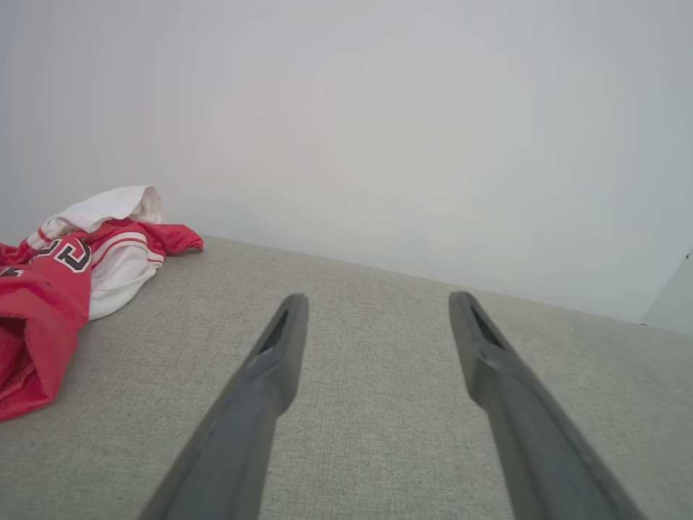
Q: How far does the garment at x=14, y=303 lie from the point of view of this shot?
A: From the viewpoint of this photo, the garment at x=14, y=303 is 20.5 centimeters away.
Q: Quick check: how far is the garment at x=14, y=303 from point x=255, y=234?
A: Point x=255, y=234 lies at a distance from the garment at x=14, y=303 of about 37.3 centimeters.
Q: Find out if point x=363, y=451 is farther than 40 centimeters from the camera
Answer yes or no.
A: No
